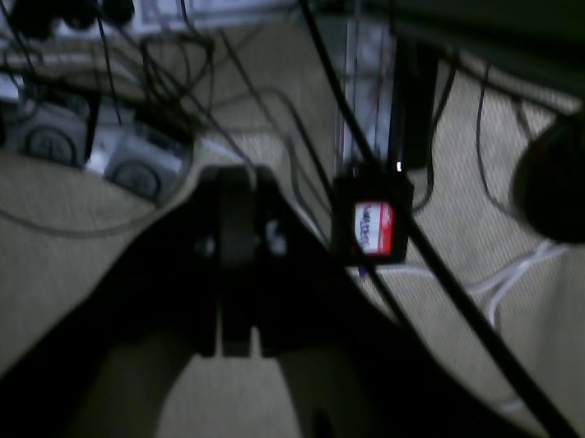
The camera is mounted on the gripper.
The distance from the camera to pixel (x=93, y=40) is 53 cm.
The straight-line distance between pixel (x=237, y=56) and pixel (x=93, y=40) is 18 cm.
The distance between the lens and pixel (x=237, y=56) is 57 cm.
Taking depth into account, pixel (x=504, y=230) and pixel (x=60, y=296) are 72 cm apart.
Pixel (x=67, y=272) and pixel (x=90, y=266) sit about 4 cm from each other.
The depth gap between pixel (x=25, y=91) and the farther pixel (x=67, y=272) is 15 cm.
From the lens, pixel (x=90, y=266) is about 67 cm away.
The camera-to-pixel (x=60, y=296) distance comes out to 70 cm.
